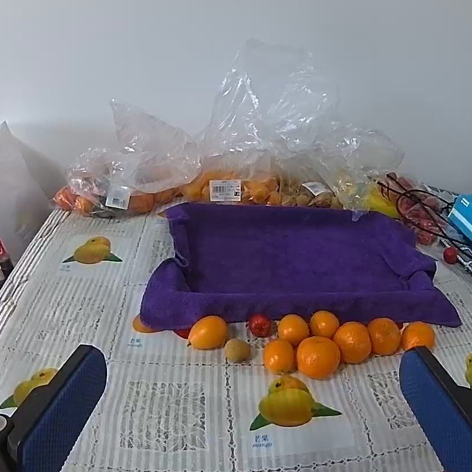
Find the true width of the mandarins. I need it in millimeters. Just the number. 45
Who's closer to the camera, the mandarins or the table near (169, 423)? table
Quick check: how far is the mandarins near (318, 354) from the table (millimeters)? Just the number. 153
distance camera the purple towel
I need it in millimeters. Just the number. 490
